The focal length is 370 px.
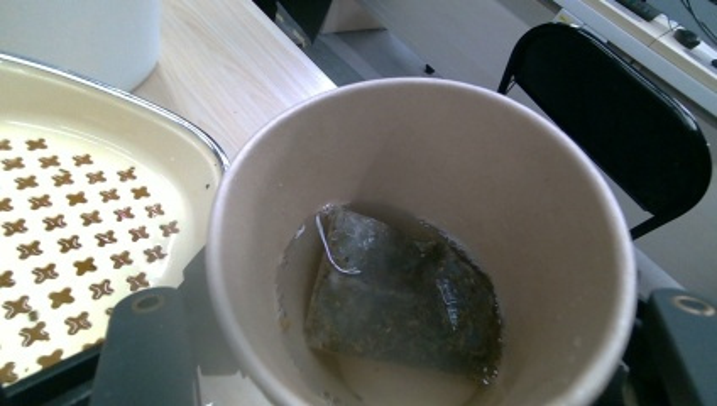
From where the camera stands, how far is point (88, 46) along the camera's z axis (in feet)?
0.838

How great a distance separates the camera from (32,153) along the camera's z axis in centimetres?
15.1

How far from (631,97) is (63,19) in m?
0.800

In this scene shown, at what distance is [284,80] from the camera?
1.378ft

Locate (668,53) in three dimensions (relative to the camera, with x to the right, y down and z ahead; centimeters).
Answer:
(92.8, -44.5, 109.0)

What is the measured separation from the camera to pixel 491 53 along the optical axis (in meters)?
1.458

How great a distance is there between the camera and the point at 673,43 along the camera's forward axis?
1.117 metres

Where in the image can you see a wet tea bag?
(398, 293)

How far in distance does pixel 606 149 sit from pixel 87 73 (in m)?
0.838

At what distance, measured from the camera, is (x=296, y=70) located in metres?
0.441

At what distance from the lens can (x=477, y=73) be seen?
1.532 meters

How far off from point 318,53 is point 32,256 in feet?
5.696

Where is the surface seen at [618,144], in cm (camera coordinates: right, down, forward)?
(50.6, -11.2, 70.9)

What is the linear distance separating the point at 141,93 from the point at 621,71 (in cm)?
75.0

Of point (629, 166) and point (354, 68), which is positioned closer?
point (629, 166)

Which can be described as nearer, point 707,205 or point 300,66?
point 300,66

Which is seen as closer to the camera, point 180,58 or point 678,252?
point 180,58

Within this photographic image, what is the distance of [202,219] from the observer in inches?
5.94

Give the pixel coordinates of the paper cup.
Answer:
[423, 246]
